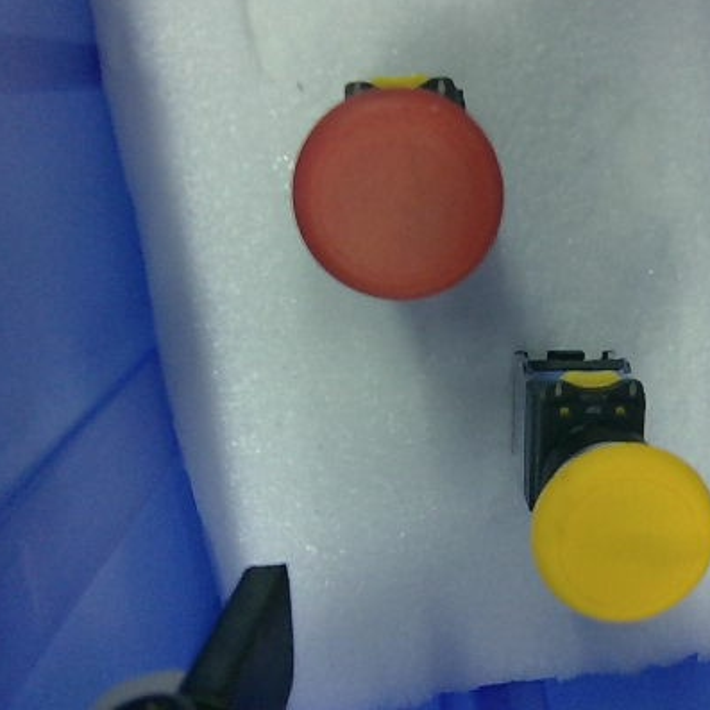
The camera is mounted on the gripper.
Tell me the width of the red button located at column 399, row 186 in the real world.
(1) 3.7 centimeters
(2) 0.8 centimeters
(3) 8.0 centimeters
(4) 1.7 centimeters
1

i need the depth for the yellow cap located at column 625, row 526
(1) 31.8 centimeters
(2) 60.9 centimeters
(3) 16.6 centimeters
(4) 116.7 centimeters
3

